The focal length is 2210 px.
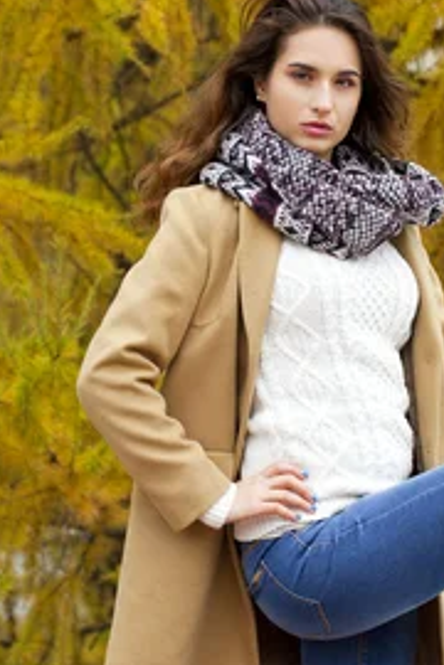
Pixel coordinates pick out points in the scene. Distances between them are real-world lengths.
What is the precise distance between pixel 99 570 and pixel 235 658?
338 cm

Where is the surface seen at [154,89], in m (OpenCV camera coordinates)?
(-0.21, -0.75, 6.86)

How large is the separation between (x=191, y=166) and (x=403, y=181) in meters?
0.36

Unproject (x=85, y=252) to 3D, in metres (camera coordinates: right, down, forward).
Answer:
(-0.33, -0.19, 5.35)

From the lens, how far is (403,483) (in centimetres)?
330

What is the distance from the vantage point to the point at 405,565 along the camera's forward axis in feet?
10.6

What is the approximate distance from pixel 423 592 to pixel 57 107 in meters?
3.95

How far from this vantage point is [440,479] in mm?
3255

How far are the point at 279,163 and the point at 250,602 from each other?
0.69 meters

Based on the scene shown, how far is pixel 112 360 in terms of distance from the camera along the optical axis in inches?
133

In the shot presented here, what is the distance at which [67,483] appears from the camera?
5137 mm

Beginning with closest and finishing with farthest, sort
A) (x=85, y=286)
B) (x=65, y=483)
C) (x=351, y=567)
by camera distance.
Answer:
(x=351, y=567), (x=65, y=483), (x=85, y=286)

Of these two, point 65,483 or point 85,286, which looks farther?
point 85,286

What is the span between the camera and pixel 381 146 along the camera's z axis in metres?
3.72

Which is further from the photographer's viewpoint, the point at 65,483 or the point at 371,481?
the point at 65,483

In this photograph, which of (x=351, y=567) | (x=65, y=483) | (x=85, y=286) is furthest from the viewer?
(x=85, y=286)

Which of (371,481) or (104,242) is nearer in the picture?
(371,481)

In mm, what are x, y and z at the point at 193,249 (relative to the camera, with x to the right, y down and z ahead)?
(-44, -129, 3476)

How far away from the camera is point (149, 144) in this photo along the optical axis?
746 centimetres

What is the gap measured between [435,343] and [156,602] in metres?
0.62

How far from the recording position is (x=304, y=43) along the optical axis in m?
3.60

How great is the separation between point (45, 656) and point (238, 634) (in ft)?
10.8

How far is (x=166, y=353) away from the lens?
344 cm
